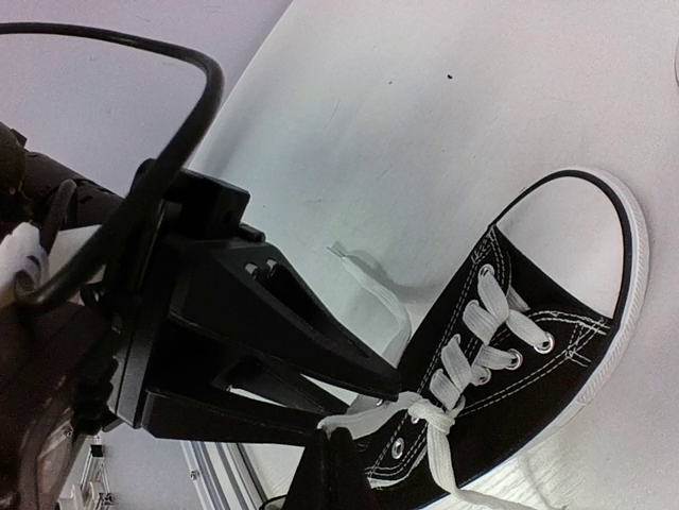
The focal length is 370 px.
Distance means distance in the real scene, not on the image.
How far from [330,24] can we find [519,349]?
1.337 ft

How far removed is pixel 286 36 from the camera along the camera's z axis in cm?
45.8

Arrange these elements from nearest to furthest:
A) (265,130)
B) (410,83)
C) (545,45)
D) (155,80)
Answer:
1. (545,45)
2. (410,83)
3. (265,130)
4. (155,80)

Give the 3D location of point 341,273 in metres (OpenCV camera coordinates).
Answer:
(0.007, 0.013, 0.268)

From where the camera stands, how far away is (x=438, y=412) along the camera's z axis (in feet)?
0.42

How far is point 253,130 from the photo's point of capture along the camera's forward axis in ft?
1.43

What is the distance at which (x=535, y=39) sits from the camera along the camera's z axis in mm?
192

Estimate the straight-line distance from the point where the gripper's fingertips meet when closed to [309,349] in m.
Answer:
0.03

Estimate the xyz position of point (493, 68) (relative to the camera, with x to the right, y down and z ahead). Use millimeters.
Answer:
(111, -129, 213)

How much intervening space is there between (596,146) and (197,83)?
557mm

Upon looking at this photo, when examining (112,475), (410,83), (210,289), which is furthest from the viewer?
(112,475)

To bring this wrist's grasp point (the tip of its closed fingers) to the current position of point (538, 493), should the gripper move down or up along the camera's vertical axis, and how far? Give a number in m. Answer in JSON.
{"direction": "down", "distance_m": 0.066}

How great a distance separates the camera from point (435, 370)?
0.494 feet

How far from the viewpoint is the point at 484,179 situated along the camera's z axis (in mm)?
203

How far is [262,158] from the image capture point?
0.40 m

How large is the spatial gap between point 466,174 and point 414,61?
124 mm

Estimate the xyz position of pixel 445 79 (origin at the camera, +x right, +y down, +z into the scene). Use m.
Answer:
(0.084, -0.130, 0.241)

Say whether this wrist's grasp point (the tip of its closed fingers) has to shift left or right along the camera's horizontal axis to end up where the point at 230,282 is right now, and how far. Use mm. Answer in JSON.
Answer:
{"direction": "left", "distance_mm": 32}

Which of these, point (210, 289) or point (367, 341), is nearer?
point (210, 289)

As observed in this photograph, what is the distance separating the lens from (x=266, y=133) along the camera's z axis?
1.335 feet

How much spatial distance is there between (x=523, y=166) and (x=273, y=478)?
0.969 feet

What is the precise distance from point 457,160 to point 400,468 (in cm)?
18.0

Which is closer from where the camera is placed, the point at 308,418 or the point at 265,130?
the point at 308,418

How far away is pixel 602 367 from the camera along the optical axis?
0.12 m

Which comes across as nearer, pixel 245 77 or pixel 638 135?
pixel 638 135

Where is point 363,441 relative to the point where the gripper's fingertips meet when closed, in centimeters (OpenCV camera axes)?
(1.4, 4.3, 7.6)

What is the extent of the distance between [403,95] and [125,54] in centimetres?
44.3
